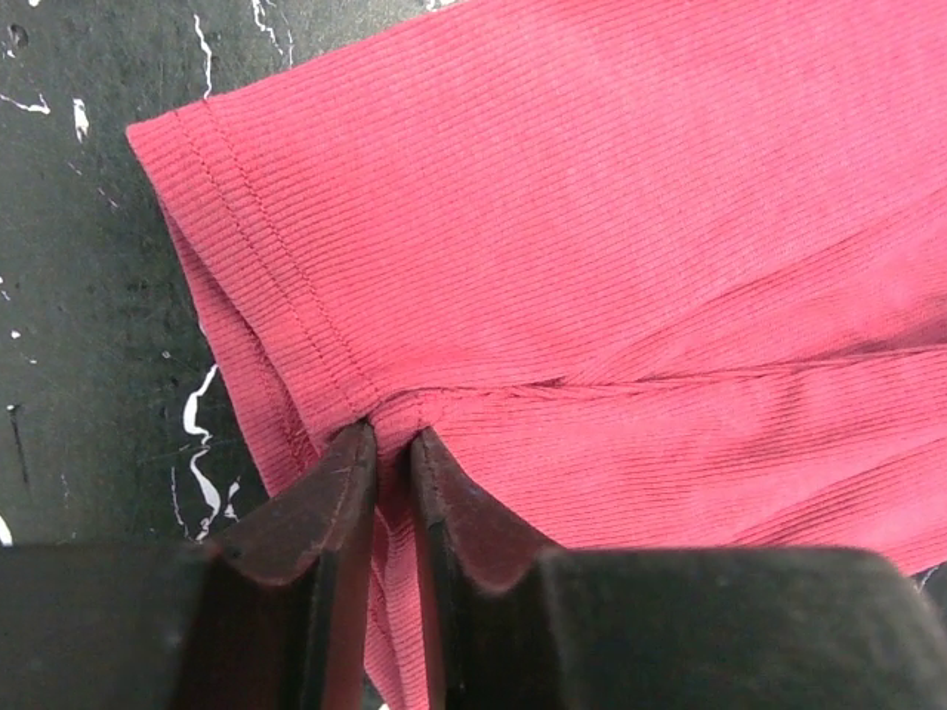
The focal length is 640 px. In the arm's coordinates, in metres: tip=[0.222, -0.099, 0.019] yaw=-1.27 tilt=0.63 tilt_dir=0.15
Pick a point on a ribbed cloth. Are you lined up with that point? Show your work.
Ribbed cloth: pixel (614, 235)
Spot straight below the gripper: (391, 437)
Offset right in the picture ≈ 0.047 m
Offset up in the picture ≈ 0.047 m
Picture right, in the arm's axes = (cos(yaw), sin(yaw)) = (cos(-1.27), sin(-1.27)) = (0.296, -0.955)
Picture up, in the arm's axes = (-sin(yaw), cos(yaw)) = (0.955, 0.296)
Move = offset right × picture right + offset up × picture up = 0.047 × (0.296, -0.955) + 0.047 × (0.955, 0.296) = (0.059, -0.031) m
Goal = tip + move = (0.222, -0.099) + (0.059, -0.031) = (0.281, -0.130) m
Length of the move = √(0.059² + (-0.031)²) = 0.067 m
Lined up (within 0.02 m)? 0.067 ≥ 0.02, so no
